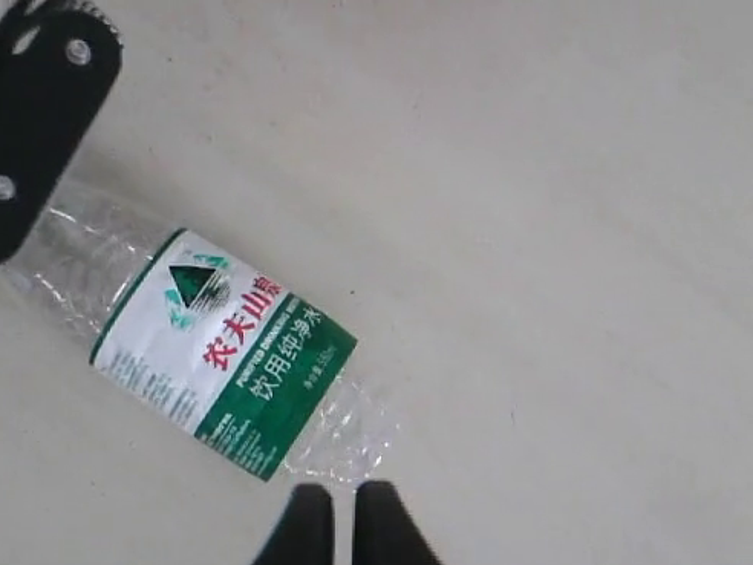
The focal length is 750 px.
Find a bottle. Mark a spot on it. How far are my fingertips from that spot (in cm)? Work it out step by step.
Where the fingertips would meet: pixel (346, 537), depth ~ 12.0 cm
Bottle: pixel (176, 320), depth ~ 30.7 cm
Ahead = object depth - fingertip depth = 30.7 - 12.0 = 18.7 cm
Right of the fingertips ~ -7.0 cm
Down from the fingertips ~ -3.8 cm
Distance = sqrt(ahead**2 + right**2 + down**2) = sqrt(18.7**2 + (-7.0)**2 + (-3.8)**2) = 20.3 cm
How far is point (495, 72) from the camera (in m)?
0.368
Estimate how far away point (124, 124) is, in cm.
35.4
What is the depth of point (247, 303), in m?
0.315
